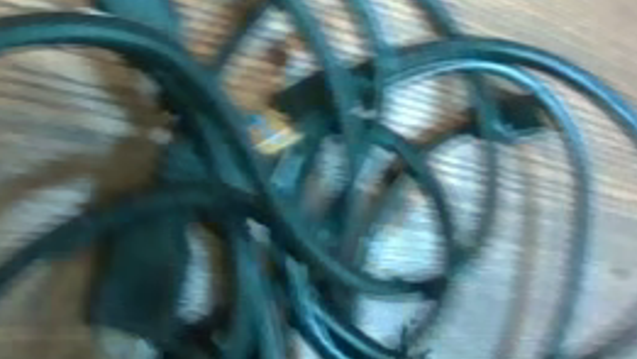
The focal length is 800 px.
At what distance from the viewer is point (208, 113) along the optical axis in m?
0.171

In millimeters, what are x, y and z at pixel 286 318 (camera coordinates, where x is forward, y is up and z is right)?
(212, -36, -9)

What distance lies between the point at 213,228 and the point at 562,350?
7.14 inches

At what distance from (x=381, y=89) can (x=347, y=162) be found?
2.4 centimetres

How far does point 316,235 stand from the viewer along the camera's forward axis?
0.210 meters

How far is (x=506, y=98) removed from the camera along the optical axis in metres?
0.270

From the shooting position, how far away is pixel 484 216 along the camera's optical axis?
27.5cm

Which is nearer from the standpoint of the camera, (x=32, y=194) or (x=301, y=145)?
(x=32, y=194)

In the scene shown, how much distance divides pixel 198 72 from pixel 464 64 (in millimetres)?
111

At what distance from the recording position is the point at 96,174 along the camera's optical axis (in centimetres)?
17.1

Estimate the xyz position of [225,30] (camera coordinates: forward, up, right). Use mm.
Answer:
(192, 37, -23)

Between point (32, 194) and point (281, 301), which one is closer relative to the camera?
point (32, 194)

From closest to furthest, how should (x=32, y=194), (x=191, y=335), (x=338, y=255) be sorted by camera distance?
(x=32, y=194) → (x=191, y=335) → (x=338, y=255)

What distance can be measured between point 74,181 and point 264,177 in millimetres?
43

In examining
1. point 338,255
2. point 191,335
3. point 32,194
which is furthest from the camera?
point 338,255

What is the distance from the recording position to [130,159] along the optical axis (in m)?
0.177

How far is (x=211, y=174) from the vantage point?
0.598 ft

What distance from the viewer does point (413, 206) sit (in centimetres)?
25.1

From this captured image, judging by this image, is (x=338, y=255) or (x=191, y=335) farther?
(x=338, y=255)

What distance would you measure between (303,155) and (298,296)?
37 mm

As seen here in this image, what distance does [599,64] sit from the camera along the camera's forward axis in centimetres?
31.9

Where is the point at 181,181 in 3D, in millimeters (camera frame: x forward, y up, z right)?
(180, -1, -32)

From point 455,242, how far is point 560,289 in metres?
0.082
